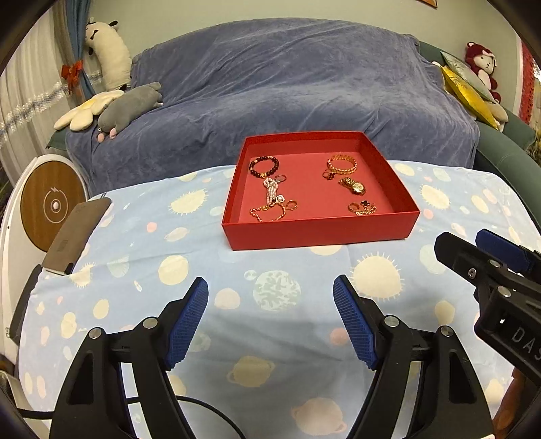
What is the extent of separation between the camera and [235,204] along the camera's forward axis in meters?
0.287

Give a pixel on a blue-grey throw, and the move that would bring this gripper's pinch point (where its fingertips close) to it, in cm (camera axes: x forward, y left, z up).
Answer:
(287, 84), offset (73.6, -8.0, 74.1)

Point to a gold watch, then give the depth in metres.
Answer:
(353, 185), 0.310 metres

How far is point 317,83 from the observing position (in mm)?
855

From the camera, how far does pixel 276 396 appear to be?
0.145 meters

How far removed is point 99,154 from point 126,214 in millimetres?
808

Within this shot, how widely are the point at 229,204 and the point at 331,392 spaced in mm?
241

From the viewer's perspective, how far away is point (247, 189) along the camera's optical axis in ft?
1.140

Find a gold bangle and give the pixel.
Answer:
[342, 162]

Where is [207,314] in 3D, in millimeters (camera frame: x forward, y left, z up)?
(207, 70, -95)

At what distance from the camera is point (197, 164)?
2.653ft

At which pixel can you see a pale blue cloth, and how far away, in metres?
(271, 287), 0.225 metres

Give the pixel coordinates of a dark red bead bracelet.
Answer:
(264,166)

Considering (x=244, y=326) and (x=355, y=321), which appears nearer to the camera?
(x=355, y=321)

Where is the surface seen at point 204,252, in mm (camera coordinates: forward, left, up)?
(266, 89, -33)

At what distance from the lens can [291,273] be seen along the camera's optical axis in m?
0.235

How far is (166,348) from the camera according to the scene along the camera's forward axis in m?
0.061

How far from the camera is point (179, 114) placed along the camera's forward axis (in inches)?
30.09

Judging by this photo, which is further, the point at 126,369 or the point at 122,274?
the point at 122,274

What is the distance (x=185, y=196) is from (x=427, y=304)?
0.400m

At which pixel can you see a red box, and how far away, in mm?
[318, 233], 238 mm

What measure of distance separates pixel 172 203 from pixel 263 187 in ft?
0.535

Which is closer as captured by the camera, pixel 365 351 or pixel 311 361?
pixel 365 351
